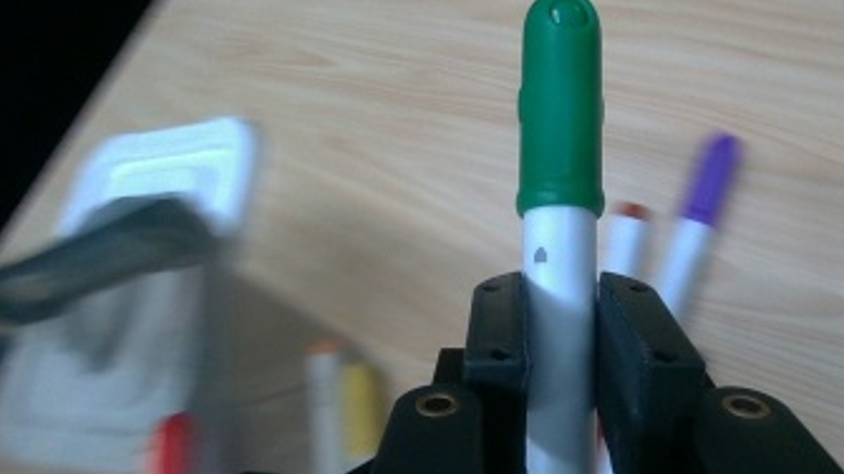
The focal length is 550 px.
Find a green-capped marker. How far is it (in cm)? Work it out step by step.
Position in the image: (558, 147)
Edge pixels: (517, 107), (603, 107)
Apparent size = 603 − 517 = 86 px
Actual size ≈ 1.7 cm
Depth = focal length × actual size / apparent size = 550 × 1.7 / 86 = 10.9 cm
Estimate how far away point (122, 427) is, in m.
0.328
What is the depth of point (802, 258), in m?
0.234
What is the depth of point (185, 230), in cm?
19.5
